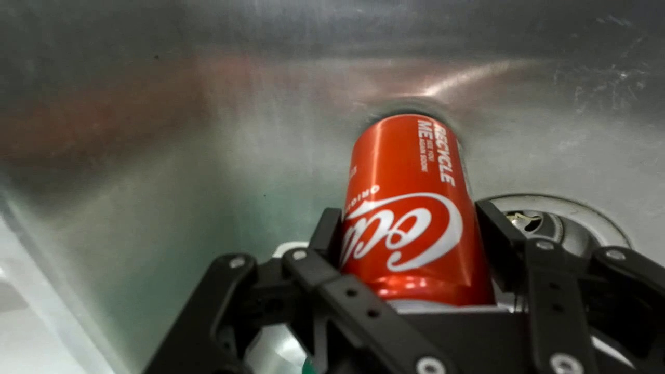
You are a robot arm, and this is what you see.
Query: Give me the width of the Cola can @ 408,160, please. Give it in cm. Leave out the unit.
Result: 5.1
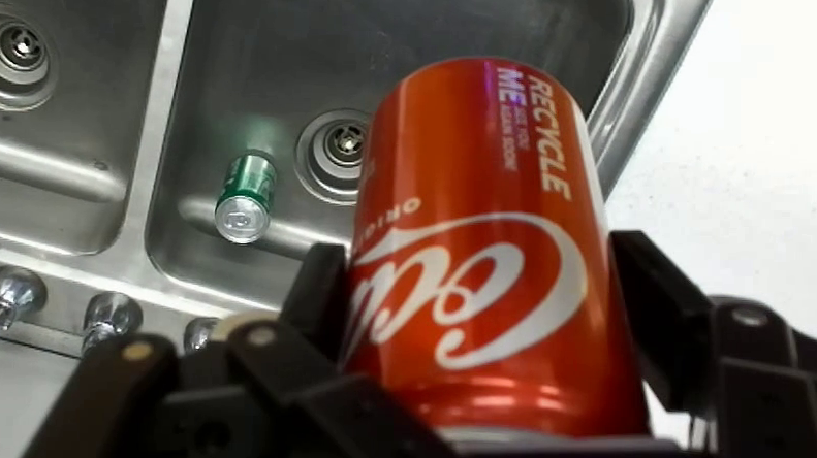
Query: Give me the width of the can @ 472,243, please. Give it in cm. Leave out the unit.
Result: 5.1
